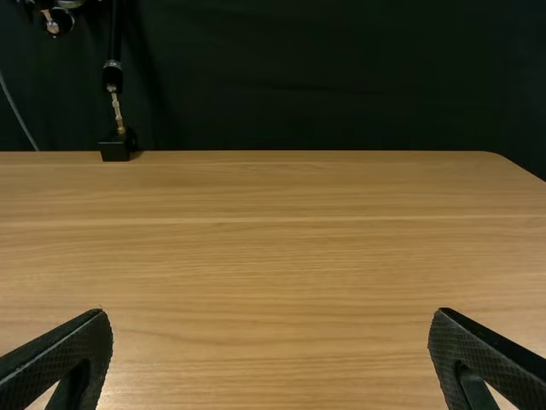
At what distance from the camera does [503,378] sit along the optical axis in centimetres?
6.5

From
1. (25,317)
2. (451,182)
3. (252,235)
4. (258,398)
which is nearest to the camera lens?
(258,398)

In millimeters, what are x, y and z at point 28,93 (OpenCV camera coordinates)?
(-461, -218, 632)

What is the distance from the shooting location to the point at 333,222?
41.9cm

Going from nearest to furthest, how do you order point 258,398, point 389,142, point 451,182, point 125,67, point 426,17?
point 258,398 → point 451,182 → point 426,17 → point 125,67 → point 389,142

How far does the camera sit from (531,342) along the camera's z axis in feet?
0.886

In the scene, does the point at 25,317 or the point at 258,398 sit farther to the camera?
the point at 25,317

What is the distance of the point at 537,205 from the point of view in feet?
1.503

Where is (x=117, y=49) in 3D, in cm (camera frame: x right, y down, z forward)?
(-26.3, -27.4, 57.5)

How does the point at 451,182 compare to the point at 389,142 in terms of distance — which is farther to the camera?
the point at 389,142

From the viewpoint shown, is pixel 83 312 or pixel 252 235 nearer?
pixel 83 312

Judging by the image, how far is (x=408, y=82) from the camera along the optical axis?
649 mm

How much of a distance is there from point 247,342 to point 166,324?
7.2cm

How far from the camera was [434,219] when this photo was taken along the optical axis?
16.73 inches

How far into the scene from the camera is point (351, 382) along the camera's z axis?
0.240 metres

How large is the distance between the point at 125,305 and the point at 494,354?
11.68 inches

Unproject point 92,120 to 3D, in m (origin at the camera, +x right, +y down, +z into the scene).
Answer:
(-0.352, -0.172, 0.662)

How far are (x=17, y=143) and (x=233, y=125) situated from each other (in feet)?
1.469

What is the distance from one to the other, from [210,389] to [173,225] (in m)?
0.217

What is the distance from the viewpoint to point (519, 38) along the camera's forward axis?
0.609 metres

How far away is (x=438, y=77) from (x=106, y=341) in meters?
0.731

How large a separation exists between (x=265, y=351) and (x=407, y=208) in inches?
11.38

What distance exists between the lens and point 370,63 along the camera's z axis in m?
0.634
